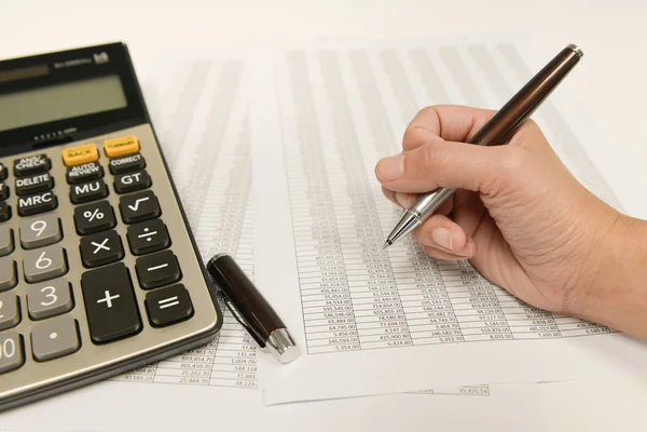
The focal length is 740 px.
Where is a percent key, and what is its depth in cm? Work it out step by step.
Pixel: (94, 217)
Edges: (74, 223), (113, 212)
Size in the image = sqrt((113 - 74)^2 + (223 - 212)^2) = 41 px
True size: about 1.6 cm
Depth = focal length * true size / size in the image = 740 * 1.6 / 41 = 28.9 cm
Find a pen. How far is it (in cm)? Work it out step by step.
Pixel: (495, 133)
Edges: (383, 247), (577, 46)
Size in the image = sqrt((577 - 383)^2 + (247 - 46)^2) = 279 px
True size: about 11.0 cm
Depth = focal length * true size / size in the image = 740 * 11.0 / 279 = 29.2 cm
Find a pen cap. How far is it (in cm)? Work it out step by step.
Pixel: (252, 308)
Edges: (214, 257), (291, 360)
Size in the image = sqrt((291 - 214)^2 + (360 - 257)^2) = 129 px
True size: about 4.9 cm
Depth = focal length * true size / size in the image = 740 * 4.9 / 129 = 28.1 cm
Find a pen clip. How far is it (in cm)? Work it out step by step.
Pixel: (241, 320)
Edges: (219, 292), (264, 348)
Size in the image = sqrt((264 - 219)^2 + (348 - 292)^2) = 72 px
True size: about 2.7 cm
Depth = focal length * true size / size in the image = 740 * 2.7 / 72 = 27.8 cm
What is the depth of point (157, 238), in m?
0.290
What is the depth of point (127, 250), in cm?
28.9
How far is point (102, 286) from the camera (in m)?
0.274
